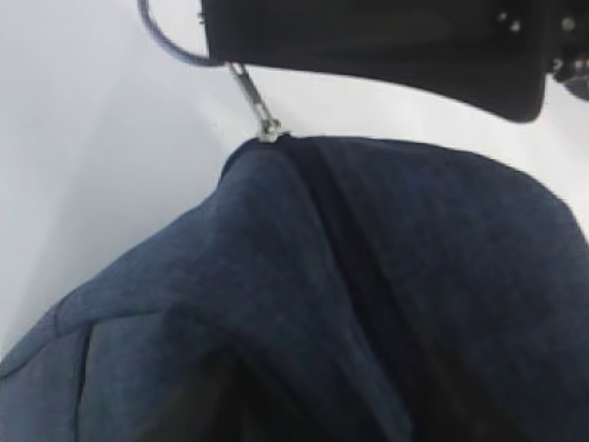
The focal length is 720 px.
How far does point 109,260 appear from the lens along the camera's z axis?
28.6cm

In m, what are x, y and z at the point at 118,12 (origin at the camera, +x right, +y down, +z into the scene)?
(-0.075, -0.089, 0.311)

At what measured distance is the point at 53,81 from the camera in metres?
0.294

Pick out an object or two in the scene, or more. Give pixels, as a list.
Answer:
- bag (461,311)

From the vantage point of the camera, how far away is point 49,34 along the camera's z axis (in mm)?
297

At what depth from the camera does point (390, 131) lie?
0.352 meters

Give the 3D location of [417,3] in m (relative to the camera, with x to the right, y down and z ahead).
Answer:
(0.028, -0.050, 0.166)

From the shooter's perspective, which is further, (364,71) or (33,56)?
(33,56)

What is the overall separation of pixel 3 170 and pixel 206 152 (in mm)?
80

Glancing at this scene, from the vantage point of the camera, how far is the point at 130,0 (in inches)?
12.37

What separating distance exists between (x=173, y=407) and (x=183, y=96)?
232mm

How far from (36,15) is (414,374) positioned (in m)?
0.247

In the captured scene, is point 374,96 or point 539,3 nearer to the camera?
point 539,3

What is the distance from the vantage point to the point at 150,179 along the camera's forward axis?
11.80 inches

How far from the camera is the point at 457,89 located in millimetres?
176

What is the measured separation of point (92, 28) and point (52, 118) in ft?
0.144

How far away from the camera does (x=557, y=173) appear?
0.390 meters

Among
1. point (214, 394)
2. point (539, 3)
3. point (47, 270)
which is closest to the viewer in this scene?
point (214, 394)
